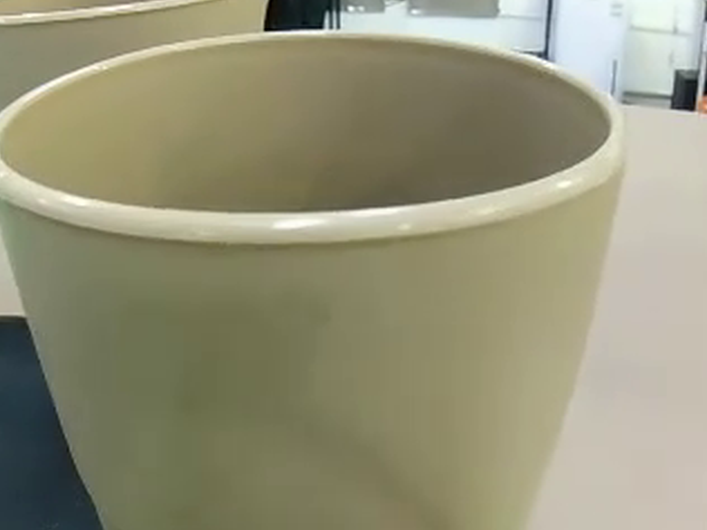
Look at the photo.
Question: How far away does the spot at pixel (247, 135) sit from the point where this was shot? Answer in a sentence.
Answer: The camera is 0.146 m from the spot at pixel (247, 135).

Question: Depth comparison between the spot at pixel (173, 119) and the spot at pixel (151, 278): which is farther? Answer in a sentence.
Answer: That would be the spot at pixel (173, 119).

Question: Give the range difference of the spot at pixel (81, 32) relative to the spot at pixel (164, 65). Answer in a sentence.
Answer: The spot at pixel (81, 32) is 0.049 m farther back.

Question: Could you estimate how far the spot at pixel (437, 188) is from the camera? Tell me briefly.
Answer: Approximately 0.143 m.

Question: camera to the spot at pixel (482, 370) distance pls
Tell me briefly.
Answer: Approximately 0.085 m.

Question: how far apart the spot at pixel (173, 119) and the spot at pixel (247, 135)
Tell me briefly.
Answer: 0.014 m

